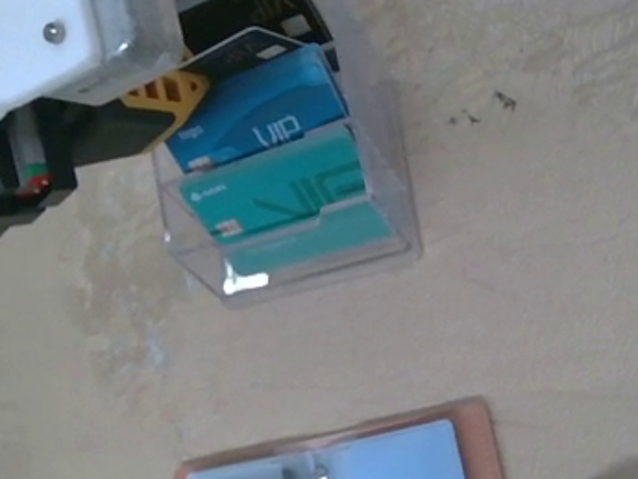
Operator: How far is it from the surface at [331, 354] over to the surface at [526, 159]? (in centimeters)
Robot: That's roughly 12.3 centimeters.
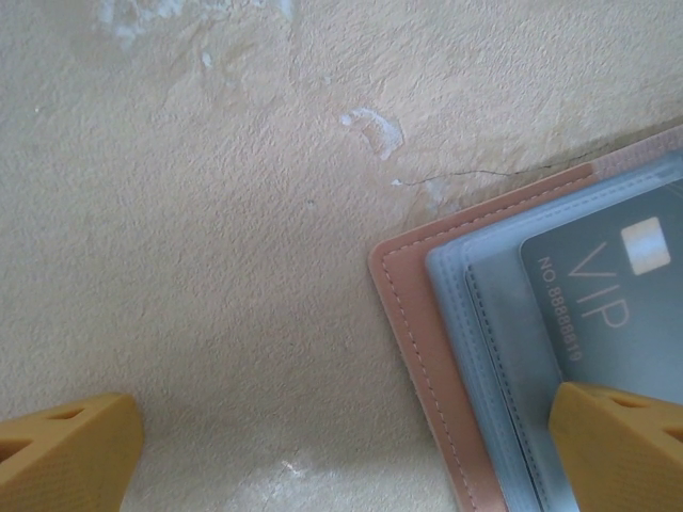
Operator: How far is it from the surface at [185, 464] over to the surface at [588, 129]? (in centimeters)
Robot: That's roughly 12.8 centimeters.
